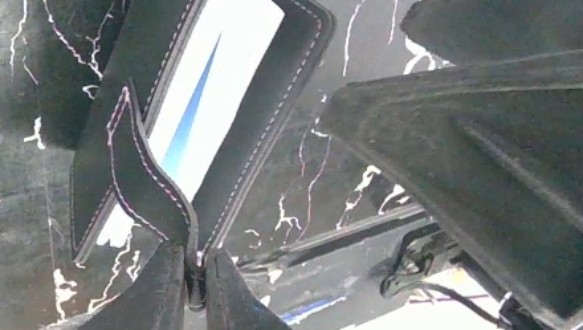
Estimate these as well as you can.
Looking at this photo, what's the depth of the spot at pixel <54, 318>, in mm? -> 299 mm.
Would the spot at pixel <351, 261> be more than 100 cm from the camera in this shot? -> No.
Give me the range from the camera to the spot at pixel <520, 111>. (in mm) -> 140 mm.
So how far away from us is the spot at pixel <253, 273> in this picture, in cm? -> 38.9 cm.
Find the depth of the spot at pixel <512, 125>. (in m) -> 0.142 m.
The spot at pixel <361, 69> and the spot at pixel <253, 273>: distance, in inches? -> 6.2 in.
